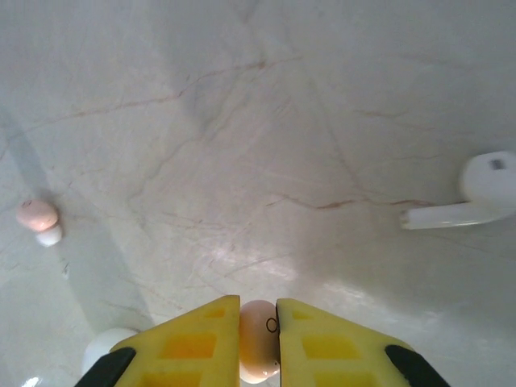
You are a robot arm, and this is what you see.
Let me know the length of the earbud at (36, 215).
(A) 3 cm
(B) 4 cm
A
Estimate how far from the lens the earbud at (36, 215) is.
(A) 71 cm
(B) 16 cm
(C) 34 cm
B
